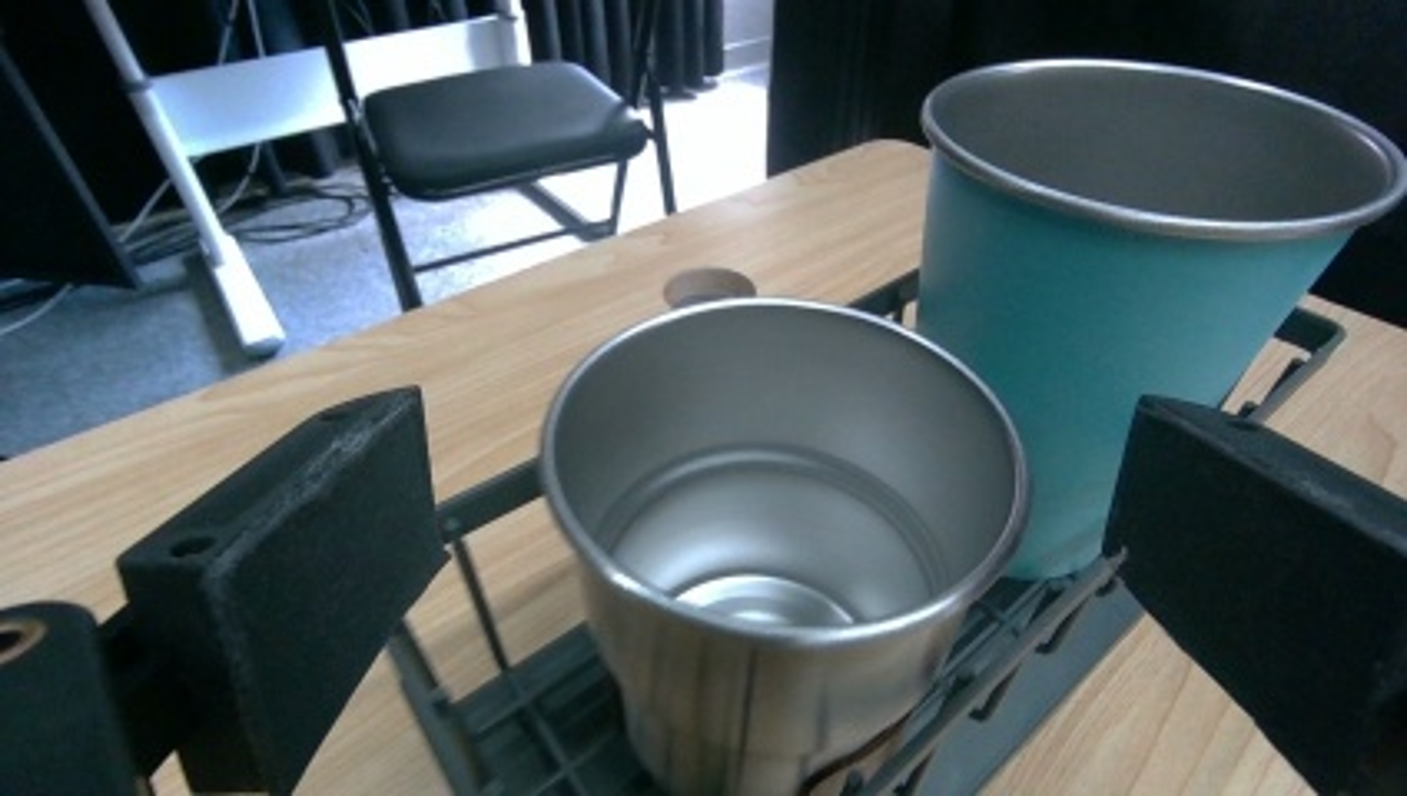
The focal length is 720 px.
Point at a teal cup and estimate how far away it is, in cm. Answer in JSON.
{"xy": [1129, 250], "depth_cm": 12.1}
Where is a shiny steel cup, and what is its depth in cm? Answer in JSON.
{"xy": [781, 532], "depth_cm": 17.8}
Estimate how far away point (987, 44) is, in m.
1.327
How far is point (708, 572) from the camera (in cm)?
18.2
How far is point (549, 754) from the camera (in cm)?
16.6
